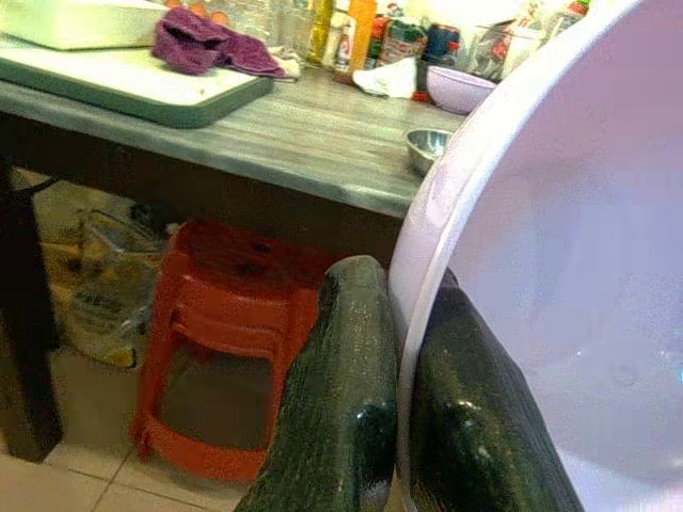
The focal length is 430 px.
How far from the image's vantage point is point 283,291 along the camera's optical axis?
0.665 m

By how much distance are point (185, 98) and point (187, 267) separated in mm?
311

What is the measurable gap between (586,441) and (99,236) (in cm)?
94.1

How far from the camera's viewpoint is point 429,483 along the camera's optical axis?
62 millimetres

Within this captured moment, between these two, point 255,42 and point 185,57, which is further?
point 255,42

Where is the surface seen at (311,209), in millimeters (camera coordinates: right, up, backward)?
(-31, 39, -415)

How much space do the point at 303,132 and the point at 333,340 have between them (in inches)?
18.36

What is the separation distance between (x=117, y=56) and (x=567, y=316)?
58.3 cm

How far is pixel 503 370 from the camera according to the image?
6.1 centimetres

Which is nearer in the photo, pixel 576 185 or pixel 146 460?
pixel 576 185

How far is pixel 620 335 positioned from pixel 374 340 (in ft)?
0.383

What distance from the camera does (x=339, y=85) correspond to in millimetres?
805

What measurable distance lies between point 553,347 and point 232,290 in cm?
55.9

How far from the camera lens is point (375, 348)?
0.062m

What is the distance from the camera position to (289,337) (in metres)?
0.679

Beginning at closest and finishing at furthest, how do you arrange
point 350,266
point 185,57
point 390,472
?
point 390,472, point 350,266, point 185,57

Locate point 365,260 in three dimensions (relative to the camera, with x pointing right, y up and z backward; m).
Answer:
(0.004, -0.002, -0.086)

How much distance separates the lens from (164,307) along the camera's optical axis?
0.697 meters

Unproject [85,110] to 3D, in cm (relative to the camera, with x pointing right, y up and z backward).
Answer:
(-24.2, 13.2, -40.4)

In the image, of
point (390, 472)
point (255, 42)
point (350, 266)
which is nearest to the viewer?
point (390, 472)

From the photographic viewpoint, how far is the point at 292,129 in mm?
502

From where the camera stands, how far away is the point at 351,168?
43.5 centimetres

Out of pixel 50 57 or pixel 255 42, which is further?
pixel 255 42
